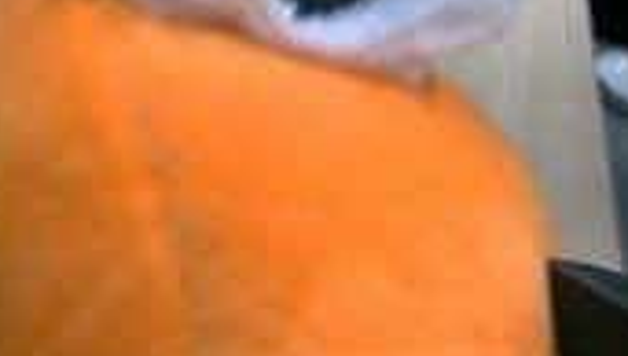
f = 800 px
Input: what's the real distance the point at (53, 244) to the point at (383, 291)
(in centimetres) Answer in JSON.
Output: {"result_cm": 3.2}
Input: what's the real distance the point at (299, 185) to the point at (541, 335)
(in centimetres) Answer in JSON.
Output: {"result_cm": 3.0}
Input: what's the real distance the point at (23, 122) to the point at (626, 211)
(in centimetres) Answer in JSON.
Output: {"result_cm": 139.3}
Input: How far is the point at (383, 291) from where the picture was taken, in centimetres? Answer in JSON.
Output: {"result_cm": 7.6}
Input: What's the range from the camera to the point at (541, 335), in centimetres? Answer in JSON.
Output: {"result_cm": 8.9}
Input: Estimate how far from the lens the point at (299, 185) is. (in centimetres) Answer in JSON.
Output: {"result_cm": 8.5}
